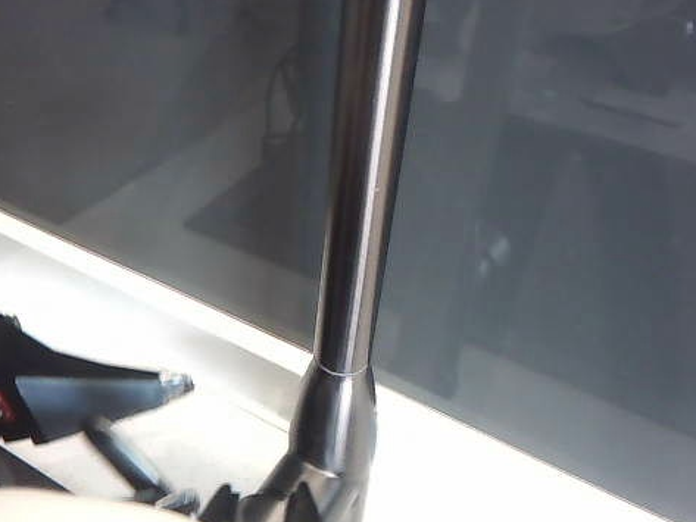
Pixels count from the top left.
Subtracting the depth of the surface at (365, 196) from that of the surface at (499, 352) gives twelve centimetres.
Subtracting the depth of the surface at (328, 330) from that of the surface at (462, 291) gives seven centimetres.
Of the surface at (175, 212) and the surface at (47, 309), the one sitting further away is the surface at (47, 309).
